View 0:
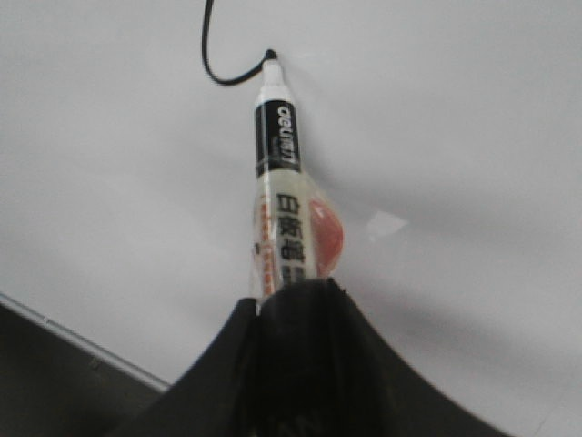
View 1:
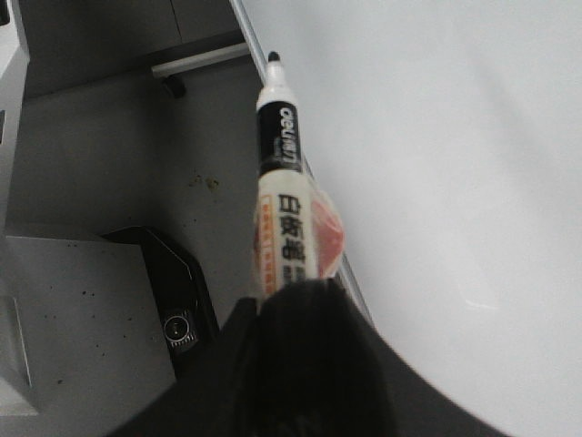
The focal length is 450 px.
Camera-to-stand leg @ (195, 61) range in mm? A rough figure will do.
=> 1165 mm
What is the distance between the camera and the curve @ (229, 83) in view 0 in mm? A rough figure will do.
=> 183 mm
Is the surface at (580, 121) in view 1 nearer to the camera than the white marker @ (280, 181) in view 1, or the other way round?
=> the white marker @ (280, 181) in view 1
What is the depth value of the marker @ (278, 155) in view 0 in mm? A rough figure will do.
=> 146 mm
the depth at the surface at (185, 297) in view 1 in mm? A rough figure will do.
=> 960 mm
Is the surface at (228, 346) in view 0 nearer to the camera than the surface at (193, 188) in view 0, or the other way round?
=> the surface at (228, 346) in view 0
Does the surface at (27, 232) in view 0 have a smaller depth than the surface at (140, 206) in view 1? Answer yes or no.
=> yes
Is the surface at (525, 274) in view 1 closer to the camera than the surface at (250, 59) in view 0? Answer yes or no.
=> no
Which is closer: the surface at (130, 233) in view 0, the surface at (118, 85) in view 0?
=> the surface at (118, 85) in view 0
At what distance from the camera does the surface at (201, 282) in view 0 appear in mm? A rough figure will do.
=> 273 mm
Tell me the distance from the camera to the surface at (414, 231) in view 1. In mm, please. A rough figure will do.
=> 364 mm
